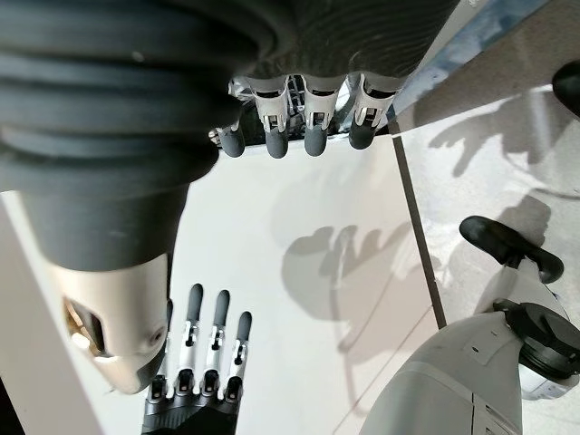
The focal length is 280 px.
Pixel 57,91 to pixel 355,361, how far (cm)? 61.5
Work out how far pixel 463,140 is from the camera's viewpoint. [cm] 65.7
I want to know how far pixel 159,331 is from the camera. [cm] 8.5
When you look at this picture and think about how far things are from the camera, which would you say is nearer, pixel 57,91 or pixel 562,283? pixel 57,91
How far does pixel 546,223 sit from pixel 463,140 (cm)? 24.0
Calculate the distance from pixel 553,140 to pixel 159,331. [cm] 75.6
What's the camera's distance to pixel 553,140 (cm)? 54.2
